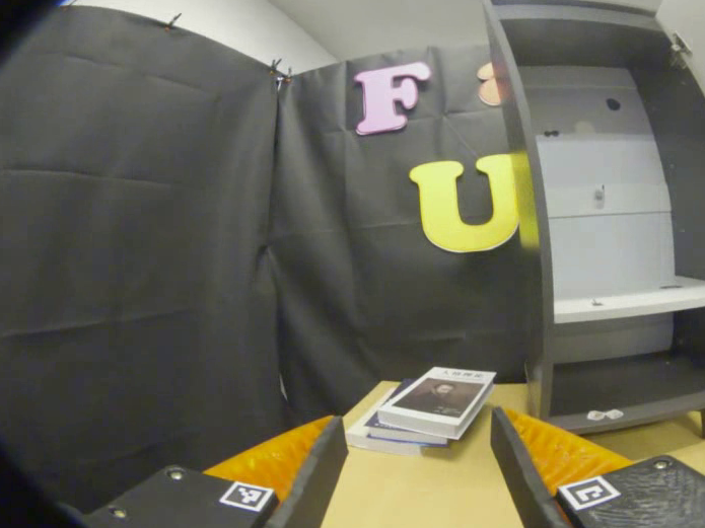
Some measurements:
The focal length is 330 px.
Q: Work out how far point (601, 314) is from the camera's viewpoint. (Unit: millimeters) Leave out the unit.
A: 136
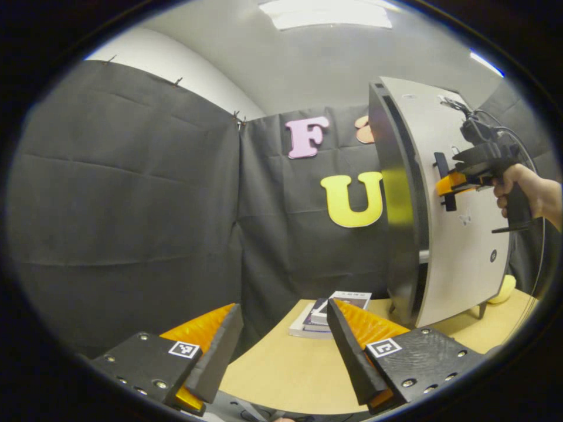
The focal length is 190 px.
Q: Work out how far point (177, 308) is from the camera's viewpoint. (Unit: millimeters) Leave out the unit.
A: 645
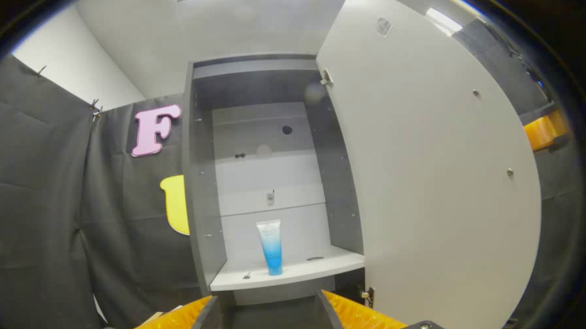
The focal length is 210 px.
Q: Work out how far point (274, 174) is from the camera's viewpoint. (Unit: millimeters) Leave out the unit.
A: 757
